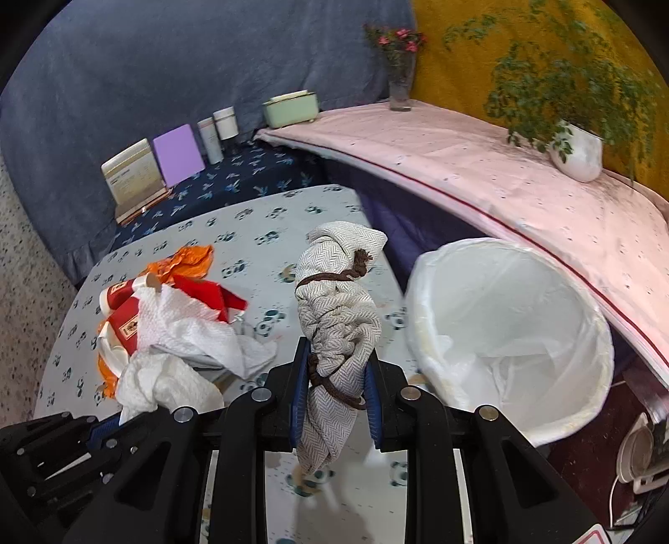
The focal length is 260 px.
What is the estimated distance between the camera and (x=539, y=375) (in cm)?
27.1

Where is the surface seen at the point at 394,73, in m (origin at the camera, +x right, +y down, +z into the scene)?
(0.239, -0.856, 0.790)

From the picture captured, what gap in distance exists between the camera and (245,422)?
0.209 feet

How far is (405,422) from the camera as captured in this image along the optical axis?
7.0 centimetres

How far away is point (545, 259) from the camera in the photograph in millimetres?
253

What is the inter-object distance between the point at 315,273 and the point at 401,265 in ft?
2.260

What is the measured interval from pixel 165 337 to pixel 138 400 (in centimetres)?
10.0

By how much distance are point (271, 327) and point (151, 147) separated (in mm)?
962

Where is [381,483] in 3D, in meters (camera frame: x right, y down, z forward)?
(0.033, 0.147, 0.145)

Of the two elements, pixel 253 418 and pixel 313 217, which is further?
pixel 313 217

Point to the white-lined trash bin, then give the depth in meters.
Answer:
(509, 334), 0.345 meters

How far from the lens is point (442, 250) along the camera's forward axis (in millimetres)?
271

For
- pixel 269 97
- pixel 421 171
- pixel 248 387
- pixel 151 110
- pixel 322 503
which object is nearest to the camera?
pixel 322 503

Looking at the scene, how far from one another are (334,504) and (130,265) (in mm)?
527

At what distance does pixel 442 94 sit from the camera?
0.837 metres

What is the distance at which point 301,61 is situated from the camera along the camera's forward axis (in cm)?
75.5

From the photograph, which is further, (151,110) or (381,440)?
(151,110)

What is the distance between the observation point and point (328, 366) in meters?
0.100
